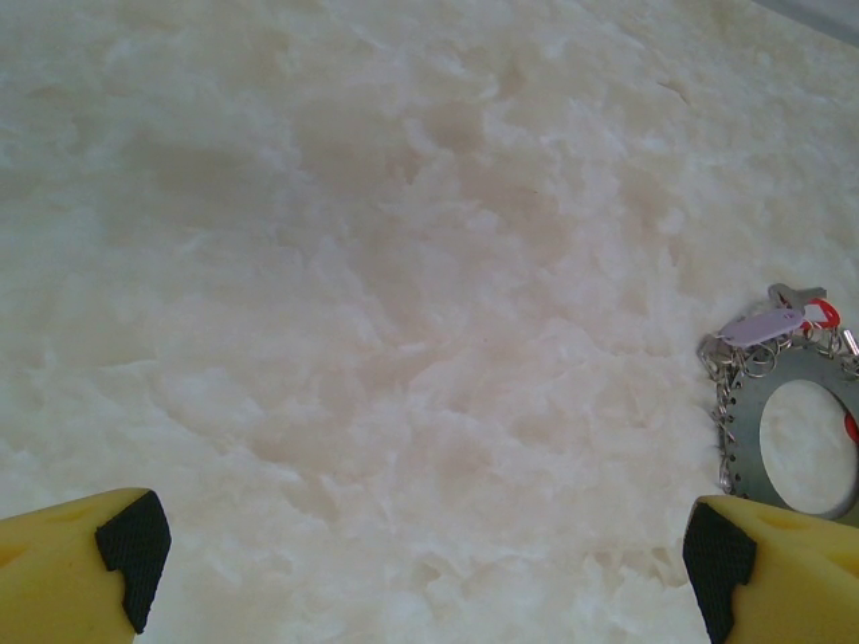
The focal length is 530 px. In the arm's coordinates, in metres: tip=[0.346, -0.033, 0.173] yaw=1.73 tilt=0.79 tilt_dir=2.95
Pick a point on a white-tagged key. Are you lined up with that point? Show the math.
White-tagged key: at (756, 329)
Spot straight below the gripper: (310, 490)
Error right in the image ≈ 0.269 m
Error up in the image ≈ 0.096 m
Image right, in the arm's axes = (cos(yaw), sin(yaw)) = (cos(1.73), sin(1.73)) = (-0.159, 0.987)
Image up, in the arm's axes = (-sin(yaw), cos(yaw)) = (-0.987, -0.159)
Move = error right × image right + error up × image up = 0.269 × (-0.159, 0.987) + 0.096 × (-0.987, -0.159) = (-0.138, 0.250) m
Target = tip + move = (0.346, -0.033) + (-0.138, 0.250) = (0.208, 0.217) m
Distance to move = √((-0.138)² + 0.250²) = 0.286 m
Lined up (within 0.02 m)? 0.286 ≥ 0.02, so no
